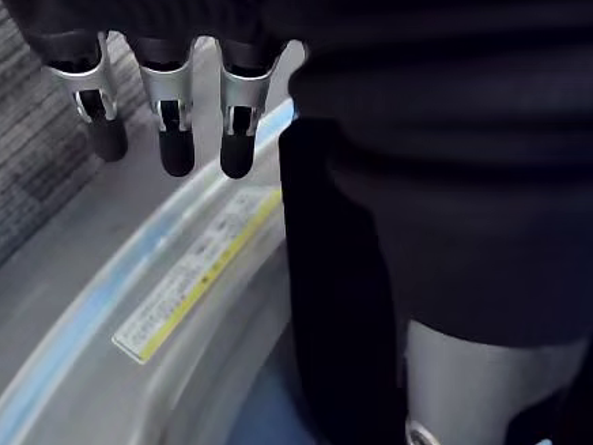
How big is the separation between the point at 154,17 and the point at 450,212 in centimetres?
7.9

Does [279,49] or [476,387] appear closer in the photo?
[476,387]

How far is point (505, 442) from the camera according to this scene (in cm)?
7.5

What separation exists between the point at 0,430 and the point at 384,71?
16.5 centimetres

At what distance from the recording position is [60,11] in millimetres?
89

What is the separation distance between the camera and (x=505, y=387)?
68 mm

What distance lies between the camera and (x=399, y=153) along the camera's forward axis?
0.171 feet

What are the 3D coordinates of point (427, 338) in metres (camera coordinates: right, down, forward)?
(0.021, 0.019, 0.070)

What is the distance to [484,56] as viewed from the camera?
1.66 inches

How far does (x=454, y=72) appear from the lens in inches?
1.71

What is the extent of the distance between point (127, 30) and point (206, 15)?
22mm

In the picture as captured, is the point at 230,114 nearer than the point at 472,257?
No

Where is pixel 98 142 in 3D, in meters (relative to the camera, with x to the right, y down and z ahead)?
(-0.089, -0.036, 0.177)

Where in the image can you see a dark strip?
(337, 297)

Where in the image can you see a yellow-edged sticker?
(200, 276)

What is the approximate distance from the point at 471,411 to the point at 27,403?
0.144 metres

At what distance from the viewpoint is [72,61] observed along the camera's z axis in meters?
0.121

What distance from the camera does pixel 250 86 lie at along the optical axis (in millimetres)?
148

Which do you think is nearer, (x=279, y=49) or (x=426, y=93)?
(x=426, y=93)
